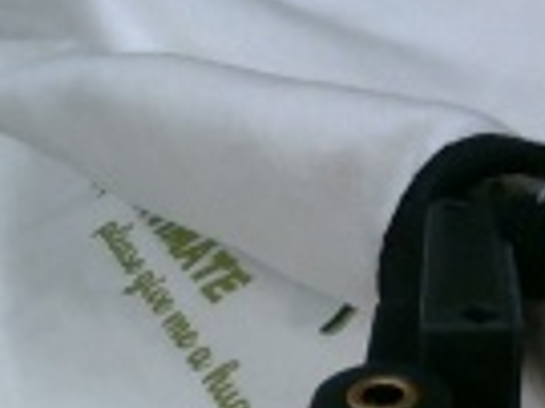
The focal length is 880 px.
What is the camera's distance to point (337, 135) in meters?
0.129

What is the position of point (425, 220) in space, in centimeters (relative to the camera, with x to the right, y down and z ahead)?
(1.7, 0.2, 9.5)

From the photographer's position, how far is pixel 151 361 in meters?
0.218

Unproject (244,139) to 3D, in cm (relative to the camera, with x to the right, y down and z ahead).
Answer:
(-0.4, -1.0, 14.6)

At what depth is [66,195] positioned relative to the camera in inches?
11.58

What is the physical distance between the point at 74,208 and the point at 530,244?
213 millimetres

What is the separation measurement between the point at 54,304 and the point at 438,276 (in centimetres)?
18.9

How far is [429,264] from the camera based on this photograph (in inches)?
3.30

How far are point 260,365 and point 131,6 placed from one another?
108mm

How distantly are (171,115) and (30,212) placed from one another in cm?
14.4

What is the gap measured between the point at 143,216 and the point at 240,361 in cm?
7.6

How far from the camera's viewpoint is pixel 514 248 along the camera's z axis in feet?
0.306

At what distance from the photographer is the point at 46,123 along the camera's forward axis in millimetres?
193

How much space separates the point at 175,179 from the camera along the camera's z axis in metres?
0.171

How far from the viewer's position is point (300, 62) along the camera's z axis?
0.209m

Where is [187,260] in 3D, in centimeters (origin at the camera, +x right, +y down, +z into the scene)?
(-2.1, 1.5, 24.0)

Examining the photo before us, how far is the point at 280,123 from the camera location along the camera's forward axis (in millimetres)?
138
